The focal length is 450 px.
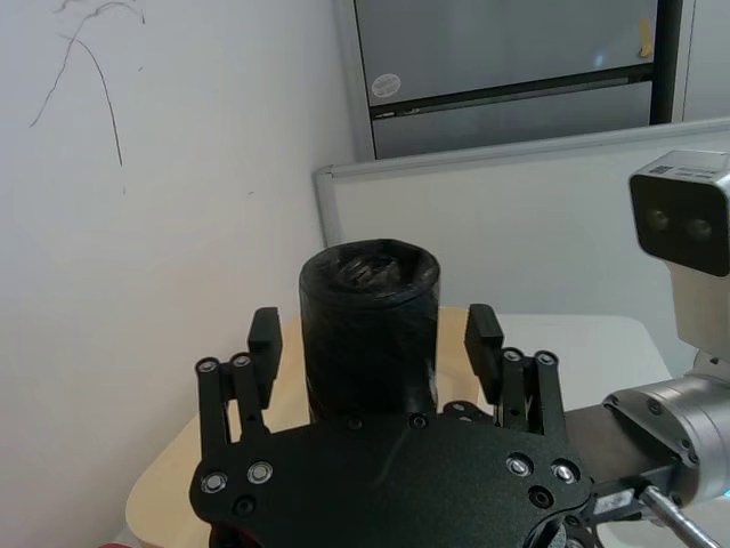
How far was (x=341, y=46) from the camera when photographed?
1.018m

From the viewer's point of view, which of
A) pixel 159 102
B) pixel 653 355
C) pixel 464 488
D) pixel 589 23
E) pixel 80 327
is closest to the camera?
pixel 464 488

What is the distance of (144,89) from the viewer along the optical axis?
0.457m

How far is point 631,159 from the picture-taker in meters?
0.714

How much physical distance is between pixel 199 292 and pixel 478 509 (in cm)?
49.3

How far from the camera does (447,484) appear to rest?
0.321 ft

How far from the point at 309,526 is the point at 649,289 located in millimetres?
856

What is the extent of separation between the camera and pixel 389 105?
1.113 m

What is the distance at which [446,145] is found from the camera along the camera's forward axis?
111.5 cm

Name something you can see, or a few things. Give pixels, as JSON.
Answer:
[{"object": "roll", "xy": [368, 332]}]

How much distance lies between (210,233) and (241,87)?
0.734 feet

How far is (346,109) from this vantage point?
103.6cm

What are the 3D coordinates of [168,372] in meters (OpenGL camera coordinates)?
(-0.212, -0.100, -0.480)

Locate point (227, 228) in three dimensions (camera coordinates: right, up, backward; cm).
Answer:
(-18.1, 6.6, -59.1)

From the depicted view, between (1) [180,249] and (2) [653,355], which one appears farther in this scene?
(2) [653,355]

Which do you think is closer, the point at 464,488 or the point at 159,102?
the point at 464,488

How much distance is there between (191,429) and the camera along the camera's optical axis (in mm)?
407

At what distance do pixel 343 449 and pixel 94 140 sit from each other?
413 mm
